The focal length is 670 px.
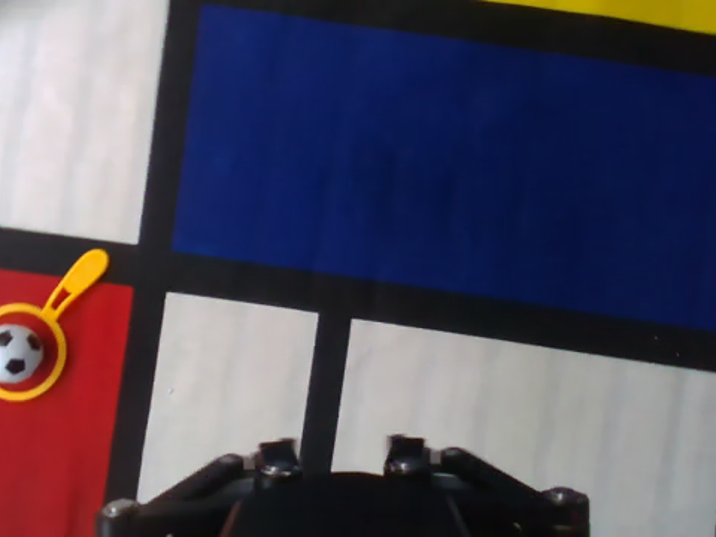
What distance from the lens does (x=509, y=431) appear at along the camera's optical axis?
1.393ft

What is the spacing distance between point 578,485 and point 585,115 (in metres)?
0.232

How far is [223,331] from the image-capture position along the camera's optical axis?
42.5 cm

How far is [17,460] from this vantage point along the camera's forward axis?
0.424m

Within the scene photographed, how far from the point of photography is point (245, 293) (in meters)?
0.425

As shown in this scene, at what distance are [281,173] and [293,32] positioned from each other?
0.090 meters

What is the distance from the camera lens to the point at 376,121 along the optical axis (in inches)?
16.76

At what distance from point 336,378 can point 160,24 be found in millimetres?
249

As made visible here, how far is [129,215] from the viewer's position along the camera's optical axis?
0.425 meters

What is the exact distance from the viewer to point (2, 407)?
1.393 ft

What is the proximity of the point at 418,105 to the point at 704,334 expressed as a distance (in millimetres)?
230

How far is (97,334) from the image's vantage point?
1.394 ft

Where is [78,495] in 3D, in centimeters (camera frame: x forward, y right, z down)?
(42.4, -17.5, 14.2)

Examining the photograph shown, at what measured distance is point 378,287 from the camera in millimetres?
425

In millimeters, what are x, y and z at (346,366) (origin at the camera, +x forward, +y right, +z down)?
(425, -7, 62)

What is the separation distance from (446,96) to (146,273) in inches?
8.67

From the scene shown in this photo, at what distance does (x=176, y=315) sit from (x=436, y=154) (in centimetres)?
19.3

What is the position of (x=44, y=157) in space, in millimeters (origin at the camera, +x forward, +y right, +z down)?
(425, -198, -70)
